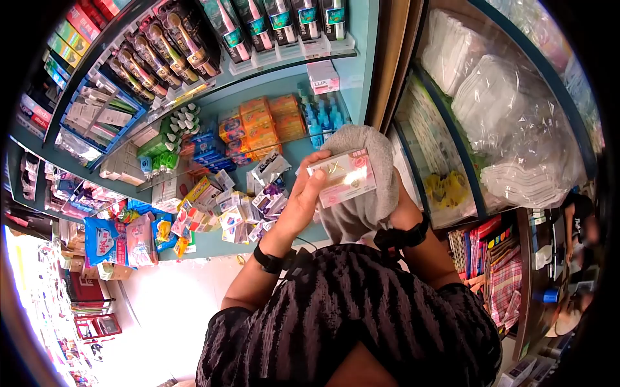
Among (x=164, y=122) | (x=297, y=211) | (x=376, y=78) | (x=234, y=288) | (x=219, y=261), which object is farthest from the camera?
(x=219, y=261)

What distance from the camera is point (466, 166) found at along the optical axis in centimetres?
28.4

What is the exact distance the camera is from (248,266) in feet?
1.108

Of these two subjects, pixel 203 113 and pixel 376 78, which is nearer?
pixel 376 78

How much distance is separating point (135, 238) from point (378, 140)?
51.68 inches

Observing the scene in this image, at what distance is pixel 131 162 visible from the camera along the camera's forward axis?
580 mm

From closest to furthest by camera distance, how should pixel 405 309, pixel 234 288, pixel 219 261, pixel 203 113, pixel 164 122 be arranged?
pixel 405 309
pixel 234 288
pixel 164 122
pixel 203 113
pixel 219 261

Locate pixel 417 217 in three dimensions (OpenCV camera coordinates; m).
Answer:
(0.185, 0.032, 0.300)

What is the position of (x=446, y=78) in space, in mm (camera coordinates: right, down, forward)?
(281, -243, 271)

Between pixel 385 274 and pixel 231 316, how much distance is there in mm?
248

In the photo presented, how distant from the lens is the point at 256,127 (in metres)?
0.747

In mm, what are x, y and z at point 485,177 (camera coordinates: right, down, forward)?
(307, -38, 238)

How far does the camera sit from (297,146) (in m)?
0.901

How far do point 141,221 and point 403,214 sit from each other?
4.339 ft

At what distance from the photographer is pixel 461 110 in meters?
0.272

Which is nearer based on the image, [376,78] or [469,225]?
[376,78]

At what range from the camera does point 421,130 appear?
0.516 metres

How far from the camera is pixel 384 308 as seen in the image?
19.9cm

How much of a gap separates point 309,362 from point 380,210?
22.4cm

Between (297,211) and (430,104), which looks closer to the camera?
(297,211)

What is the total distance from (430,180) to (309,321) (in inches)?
18.50

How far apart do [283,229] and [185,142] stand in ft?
2.558

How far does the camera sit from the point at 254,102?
0.749 metres
